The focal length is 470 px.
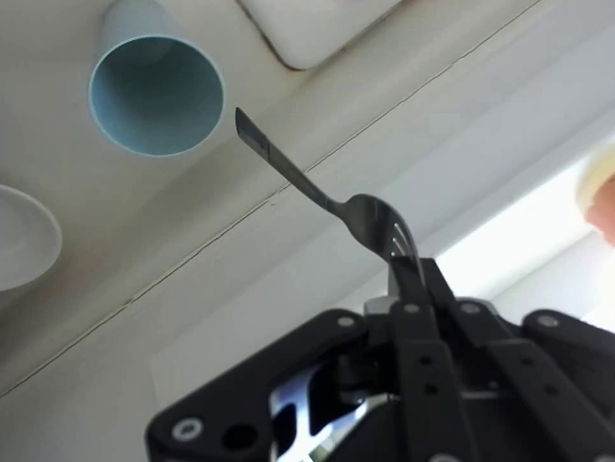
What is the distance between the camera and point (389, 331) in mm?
120

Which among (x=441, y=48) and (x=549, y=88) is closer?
(x=549, y=88)

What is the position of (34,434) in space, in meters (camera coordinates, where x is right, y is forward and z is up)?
(-0.273, 0.484, -0.204)

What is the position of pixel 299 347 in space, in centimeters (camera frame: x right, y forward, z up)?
(-0.2, 10.9, -2.7)

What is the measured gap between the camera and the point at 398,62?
0.451m

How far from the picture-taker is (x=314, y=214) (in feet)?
1.452

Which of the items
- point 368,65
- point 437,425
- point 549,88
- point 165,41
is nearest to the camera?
point 437,425

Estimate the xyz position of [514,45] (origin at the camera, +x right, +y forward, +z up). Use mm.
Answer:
(192, 428, 172)

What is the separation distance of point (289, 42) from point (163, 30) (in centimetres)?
17.6

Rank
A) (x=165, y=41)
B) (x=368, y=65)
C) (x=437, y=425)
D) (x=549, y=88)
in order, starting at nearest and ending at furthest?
1. (x=437, y=425)
2. (x=549, y=88)
3. (x=165, y=41)
4. (x=368, y=65)

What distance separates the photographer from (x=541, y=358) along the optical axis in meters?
0.095

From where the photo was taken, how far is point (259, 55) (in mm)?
469

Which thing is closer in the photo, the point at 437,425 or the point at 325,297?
the point at 437,425

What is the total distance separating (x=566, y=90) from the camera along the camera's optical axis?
377mm

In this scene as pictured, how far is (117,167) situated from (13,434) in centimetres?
29.6

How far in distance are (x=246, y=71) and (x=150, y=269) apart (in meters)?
0.225

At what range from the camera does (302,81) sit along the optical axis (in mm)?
501

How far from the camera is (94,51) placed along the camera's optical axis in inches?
16.31

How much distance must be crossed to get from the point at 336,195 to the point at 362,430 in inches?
14.27

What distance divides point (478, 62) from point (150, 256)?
0.377m

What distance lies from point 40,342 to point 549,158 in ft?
1.726

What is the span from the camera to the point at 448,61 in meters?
0.450
